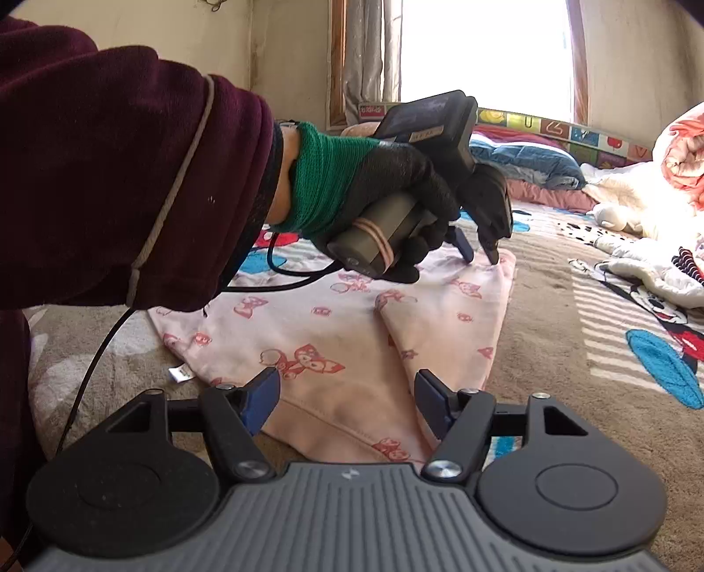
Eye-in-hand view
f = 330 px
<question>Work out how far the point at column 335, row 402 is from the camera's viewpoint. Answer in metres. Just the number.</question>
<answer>0.180</answer>
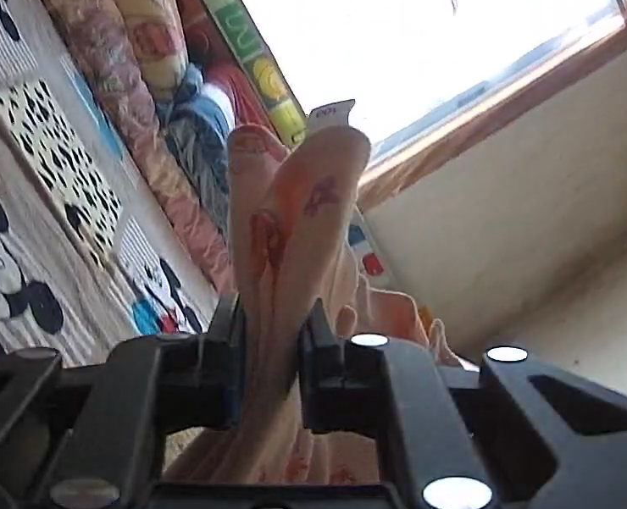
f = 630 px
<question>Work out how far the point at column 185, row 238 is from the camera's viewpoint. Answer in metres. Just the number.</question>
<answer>1.381</answer>
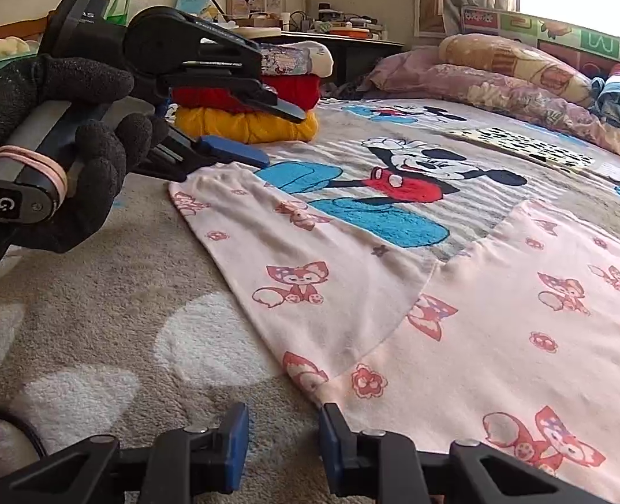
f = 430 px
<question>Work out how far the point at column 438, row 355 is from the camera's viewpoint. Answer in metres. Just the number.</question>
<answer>0.187</answer>
